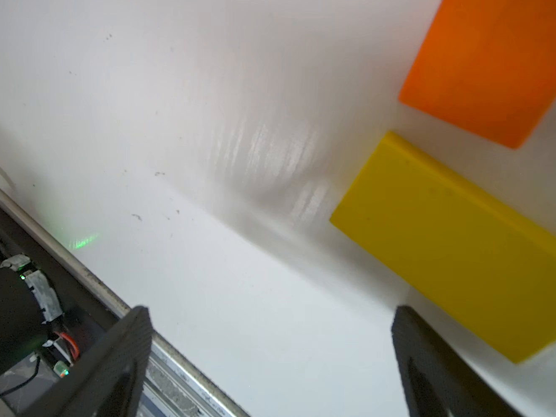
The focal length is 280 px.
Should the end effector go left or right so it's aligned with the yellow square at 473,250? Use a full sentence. To line up with the yellow square at 473,250, the gripper must shift right.
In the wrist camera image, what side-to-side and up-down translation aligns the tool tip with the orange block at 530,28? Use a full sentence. For a straight-on approach to the orange block at 530,28, shift the end effector 54 mm to the right and 86 mm up.
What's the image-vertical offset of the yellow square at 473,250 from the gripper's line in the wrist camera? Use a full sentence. On the wrist cam picture, the yellow square at 473,250 is away from where the fingers aim, vertically, by 39 mm up.
